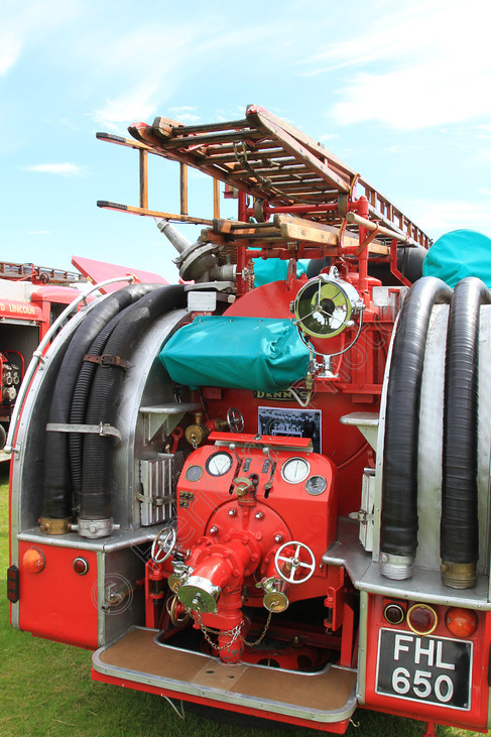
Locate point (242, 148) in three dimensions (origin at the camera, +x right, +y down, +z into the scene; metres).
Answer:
(-0.02, -1.29, 3.64)

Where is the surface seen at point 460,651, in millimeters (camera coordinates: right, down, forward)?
(964, 1270, 2863)

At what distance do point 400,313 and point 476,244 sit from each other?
5.20 feet

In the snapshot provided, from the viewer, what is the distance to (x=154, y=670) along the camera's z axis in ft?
11.0

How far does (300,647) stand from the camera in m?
3.92

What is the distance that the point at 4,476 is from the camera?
10.5 m

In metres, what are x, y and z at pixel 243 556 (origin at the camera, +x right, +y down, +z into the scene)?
(-0.01, 0.99, 3.37)

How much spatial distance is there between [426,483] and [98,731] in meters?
2.37

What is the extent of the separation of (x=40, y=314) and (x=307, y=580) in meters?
8.08

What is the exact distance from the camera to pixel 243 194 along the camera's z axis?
5.02 metres

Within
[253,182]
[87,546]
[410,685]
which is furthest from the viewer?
[253,182]

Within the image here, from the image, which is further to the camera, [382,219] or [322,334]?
[382,219]

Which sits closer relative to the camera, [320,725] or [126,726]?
[320,725]

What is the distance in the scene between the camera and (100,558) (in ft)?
12.0

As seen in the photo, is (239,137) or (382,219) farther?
(382,219)

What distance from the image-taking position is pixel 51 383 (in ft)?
13.3

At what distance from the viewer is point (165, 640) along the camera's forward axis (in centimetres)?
394

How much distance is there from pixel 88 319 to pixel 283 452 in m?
1.57

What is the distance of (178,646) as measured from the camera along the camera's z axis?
4003 mm

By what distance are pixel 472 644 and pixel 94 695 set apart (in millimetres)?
2483

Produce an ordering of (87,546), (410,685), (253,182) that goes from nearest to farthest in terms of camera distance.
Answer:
(410,685)
(87,546)
(253,182)

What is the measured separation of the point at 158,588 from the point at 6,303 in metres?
6.97

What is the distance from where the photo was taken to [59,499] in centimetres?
383
